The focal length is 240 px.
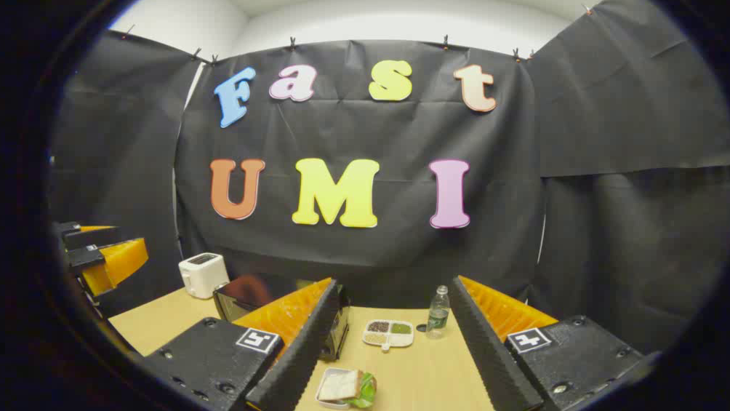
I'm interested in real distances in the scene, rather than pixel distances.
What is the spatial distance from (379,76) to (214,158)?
2.972ft

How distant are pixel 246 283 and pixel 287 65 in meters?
1.071

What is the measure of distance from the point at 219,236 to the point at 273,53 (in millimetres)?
1078

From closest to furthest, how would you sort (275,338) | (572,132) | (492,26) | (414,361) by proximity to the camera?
(275,338)
(414,361)
(572,132)
(492,26)

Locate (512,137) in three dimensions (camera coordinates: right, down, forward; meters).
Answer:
(0.633, -0.332, 0.828)

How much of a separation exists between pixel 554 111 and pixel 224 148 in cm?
151.5

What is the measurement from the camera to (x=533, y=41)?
780 mm

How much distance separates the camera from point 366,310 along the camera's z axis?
79.9cm

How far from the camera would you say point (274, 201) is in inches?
37.21

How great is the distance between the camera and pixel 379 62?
34.67 inches

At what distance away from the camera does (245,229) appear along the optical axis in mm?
964

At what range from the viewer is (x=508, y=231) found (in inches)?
33.05

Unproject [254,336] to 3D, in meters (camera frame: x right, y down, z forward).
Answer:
(-0.046, 0.060, 0.072)

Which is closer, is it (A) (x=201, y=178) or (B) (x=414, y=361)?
(B) (x=414, y=361)

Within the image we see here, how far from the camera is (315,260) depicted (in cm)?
93.5

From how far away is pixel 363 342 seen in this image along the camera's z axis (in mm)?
595

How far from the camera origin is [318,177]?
93.3 centimetres

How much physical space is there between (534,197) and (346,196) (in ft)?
2.633

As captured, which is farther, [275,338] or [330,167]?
[330,167]

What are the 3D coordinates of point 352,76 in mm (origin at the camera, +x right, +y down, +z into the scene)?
(-73, -639, 890)

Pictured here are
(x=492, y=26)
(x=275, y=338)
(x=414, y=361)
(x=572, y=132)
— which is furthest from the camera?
(x=492, y=26)

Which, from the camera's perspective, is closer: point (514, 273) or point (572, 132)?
point (572, 132)

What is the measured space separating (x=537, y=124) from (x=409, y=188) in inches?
27.61
